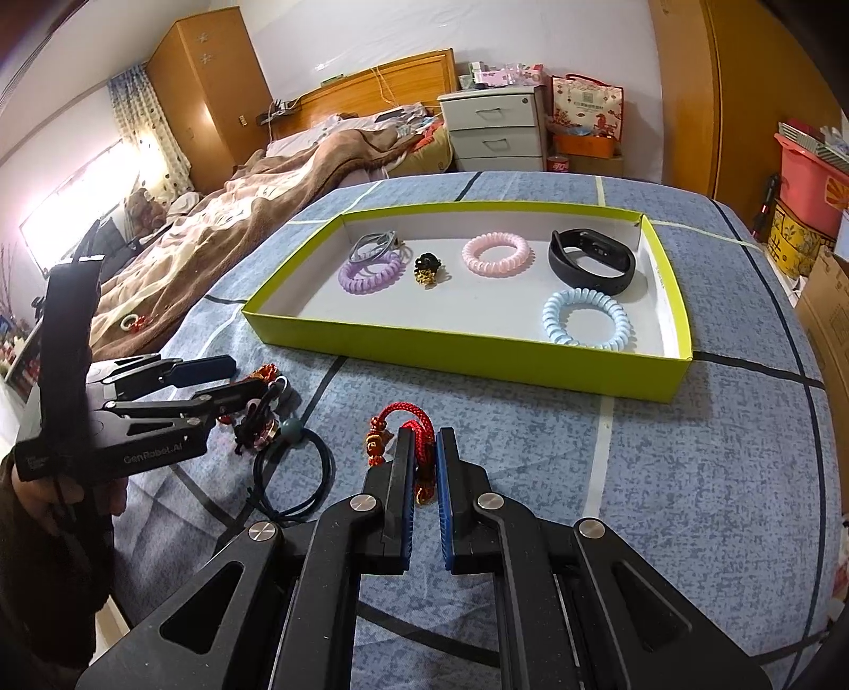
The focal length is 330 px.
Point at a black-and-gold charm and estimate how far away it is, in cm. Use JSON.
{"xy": [427, 268], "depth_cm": 22.5}
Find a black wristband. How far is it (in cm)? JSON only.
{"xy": [592, 260], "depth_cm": 20.8}
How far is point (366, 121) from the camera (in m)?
1.357
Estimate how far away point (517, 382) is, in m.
0.159
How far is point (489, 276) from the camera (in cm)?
21.9
